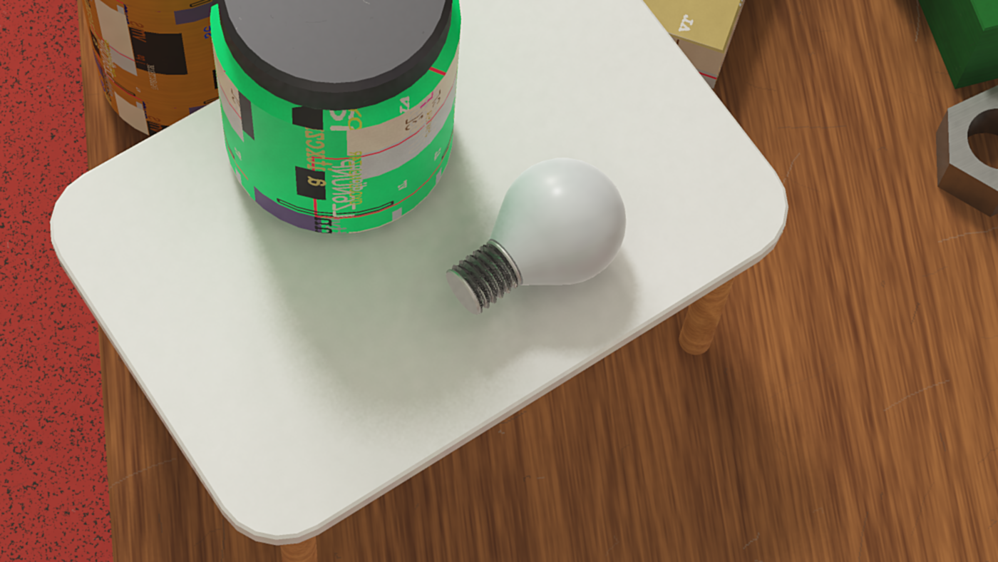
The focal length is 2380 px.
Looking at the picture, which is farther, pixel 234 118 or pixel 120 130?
pixel 120 130

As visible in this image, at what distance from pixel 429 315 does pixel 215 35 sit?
0.377 ft

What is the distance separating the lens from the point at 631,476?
831mm

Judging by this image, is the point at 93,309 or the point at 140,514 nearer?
the point at 93,309

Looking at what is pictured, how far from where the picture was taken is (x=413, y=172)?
71.9 cm

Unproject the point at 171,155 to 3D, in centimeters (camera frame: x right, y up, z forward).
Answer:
(-10.4, 4.0, 75.4)

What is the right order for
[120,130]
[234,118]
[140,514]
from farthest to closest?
[120,130]
[140,514]
[234,118]

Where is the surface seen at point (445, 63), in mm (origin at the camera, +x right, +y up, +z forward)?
(-15, 62, 682)

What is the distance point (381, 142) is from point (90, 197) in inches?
4.44

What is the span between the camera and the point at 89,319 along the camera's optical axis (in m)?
1.581

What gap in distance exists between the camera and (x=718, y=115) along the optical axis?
0.769 m

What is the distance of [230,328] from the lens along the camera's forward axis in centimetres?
73.2

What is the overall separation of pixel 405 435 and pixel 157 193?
112 mm

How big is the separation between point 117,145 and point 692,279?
241mm

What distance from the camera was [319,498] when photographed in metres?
0.713

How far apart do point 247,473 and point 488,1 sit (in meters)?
0.179

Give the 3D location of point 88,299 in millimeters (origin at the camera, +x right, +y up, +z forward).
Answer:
(-127, -6, 734)

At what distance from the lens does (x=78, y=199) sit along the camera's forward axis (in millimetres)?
746

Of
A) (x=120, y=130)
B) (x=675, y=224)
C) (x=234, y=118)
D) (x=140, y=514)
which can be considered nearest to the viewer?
(x=234, y=118)

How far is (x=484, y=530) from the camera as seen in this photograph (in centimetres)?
82.1

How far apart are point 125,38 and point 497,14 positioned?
127 millimetres

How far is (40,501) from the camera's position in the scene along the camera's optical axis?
5.022 feet
